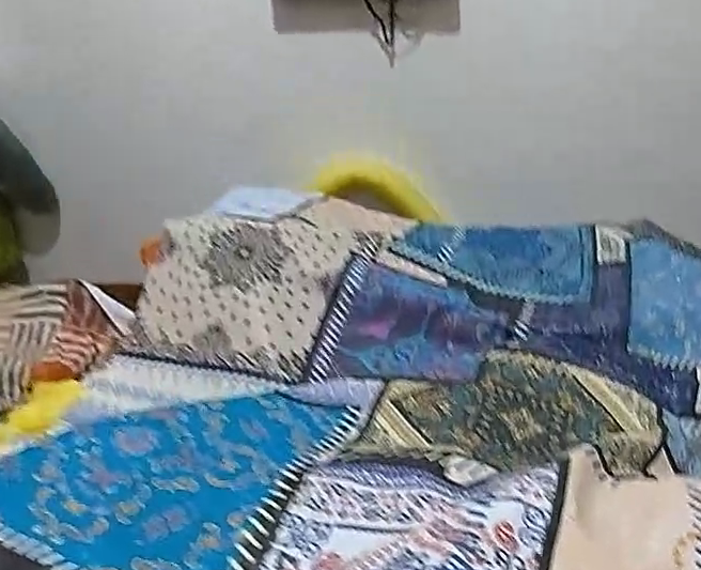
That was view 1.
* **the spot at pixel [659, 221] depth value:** 144 cm
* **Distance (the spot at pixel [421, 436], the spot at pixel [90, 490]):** 25 cm
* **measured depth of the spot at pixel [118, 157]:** 168 cm
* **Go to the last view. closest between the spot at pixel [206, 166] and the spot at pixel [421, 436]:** The spot at pixel [421, 436]
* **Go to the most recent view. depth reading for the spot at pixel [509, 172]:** 149 cm
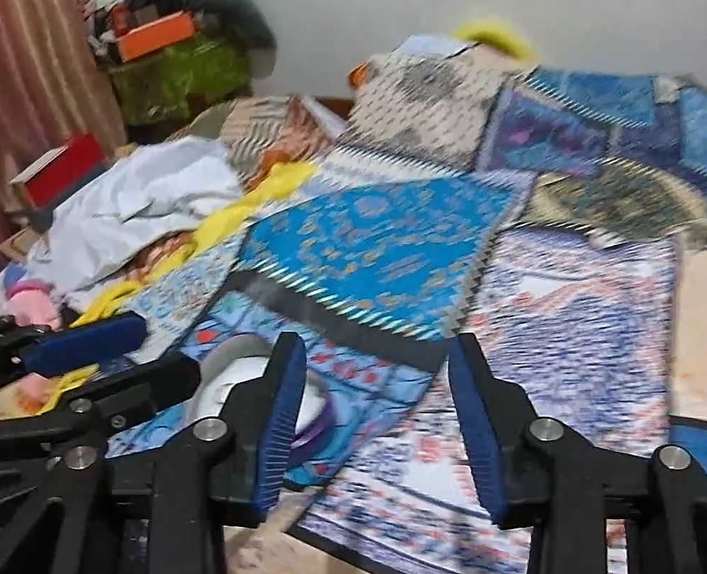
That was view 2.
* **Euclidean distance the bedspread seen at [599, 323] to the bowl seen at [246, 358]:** 24 cm
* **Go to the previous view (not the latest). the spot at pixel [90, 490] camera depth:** 40 cm
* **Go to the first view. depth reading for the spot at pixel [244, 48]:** 151 cm
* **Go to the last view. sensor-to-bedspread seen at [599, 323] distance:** 25 cm
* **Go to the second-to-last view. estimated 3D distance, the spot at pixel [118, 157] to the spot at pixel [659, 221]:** 136 cm
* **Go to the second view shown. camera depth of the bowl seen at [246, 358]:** 31 cm
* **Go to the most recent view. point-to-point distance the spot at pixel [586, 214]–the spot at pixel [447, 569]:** 39 cm
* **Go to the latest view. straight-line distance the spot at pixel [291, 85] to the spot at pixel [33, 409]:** 161 cm
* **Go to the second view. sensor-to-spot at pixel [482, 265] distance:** 36 cm
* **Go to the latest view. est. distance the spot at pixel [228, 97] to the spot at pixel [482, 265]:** 160 cm
